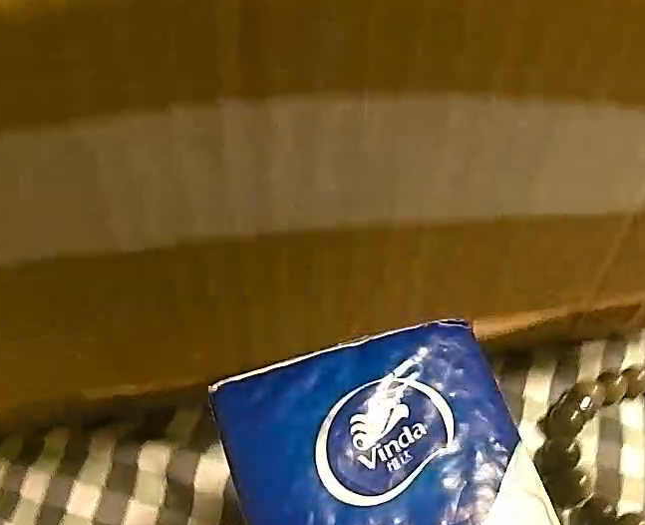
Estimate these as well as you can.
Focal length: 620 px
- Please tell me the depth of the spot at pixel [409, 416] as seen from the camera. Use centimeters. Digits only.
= 9.9
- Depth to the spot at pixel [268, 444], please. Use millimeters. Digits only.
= 98
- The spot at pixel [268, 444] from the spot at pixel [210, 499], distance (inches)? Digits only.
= 3.1
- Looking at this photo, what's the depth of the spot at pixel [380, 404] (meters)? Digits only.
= 0.100
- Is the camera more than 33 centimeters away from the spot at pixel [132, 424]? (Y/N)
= N.
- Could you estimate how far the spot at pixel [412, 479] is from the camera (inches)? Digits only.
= 3.6
